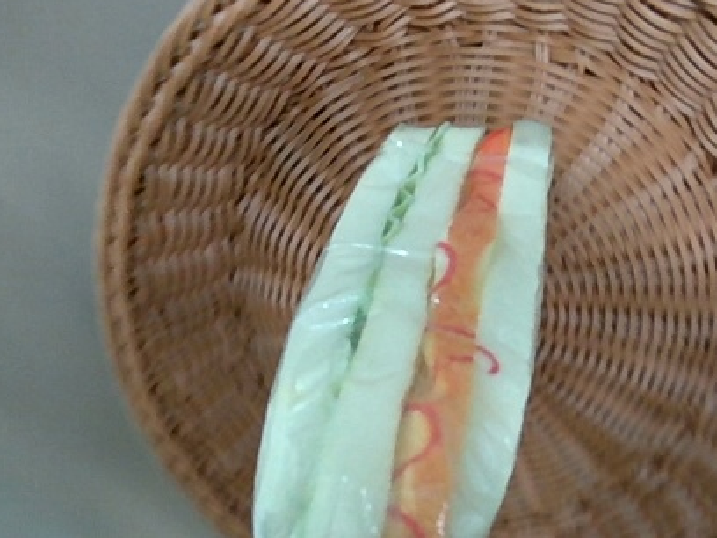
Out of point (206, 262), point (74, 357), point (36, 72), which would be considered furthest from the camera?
point (74, 357)

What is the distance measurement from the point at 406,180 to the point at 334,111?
119 millimetres

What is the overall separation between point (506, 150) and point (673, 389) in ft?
0.50

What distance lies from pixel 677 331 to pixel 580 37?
121mm

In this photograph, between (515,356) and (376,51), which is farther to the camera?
(376,51)

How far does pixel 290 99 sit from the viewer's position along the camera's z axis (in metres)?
0.29

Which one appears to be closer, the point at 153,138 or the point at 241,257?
the point at 153,138

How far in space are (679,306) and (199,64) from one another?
0.20 metres

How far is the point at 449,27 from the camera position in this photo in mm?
266

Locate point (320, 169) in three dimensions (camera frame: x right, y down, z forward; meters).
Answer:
(-0.015, -0.041, 0.294)

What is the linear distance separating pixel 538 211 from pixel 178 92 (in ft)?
0.49

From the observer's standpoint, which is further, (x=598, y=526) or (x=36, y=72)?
(x=36, y=72)

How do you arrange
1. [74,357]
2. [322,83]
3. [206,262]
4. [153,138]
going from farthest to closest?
[74,357] > [206,262] > [322,83] > [153,138]

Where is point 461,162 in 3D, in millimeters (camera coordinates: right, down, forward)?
(27, -28, 181)

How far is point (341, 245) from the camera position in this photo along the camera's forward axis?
0.17 m

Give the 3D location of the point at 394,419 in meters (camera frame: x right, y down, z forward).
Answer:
(0.007, 0.030, 0.134)

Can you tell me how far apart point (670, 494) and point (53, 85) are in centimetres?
33.0

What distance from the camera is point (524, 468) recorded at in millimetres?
298

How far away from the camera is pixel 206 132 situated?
281mm

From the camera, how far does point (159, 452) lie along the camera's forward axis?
295 millimetres

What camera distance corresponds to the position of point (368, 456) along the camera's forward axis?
0.426 feet

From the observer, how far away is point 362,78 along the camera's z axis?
11.05 inches

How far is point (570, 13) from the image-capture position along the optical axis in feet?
0.80
